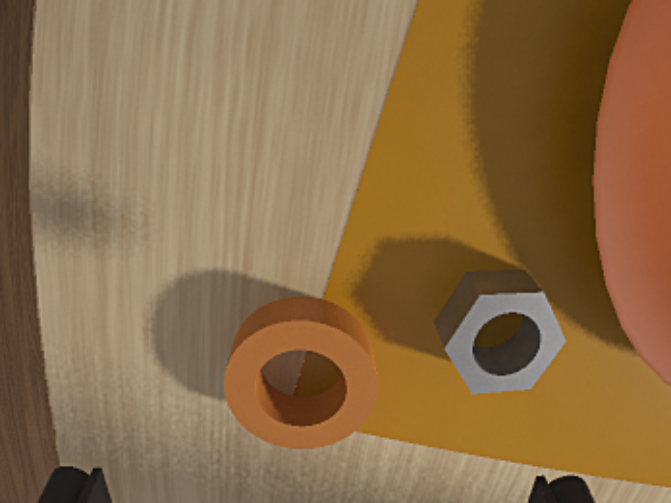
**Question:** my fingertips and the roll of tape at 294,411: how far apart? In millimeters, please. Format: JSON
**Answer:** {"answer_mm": 77}

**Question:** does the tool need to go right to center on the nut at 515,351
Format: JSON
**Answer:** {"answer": true}

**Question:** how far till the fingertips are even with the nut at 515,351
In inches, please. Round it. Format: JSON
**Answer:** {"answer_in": 3}

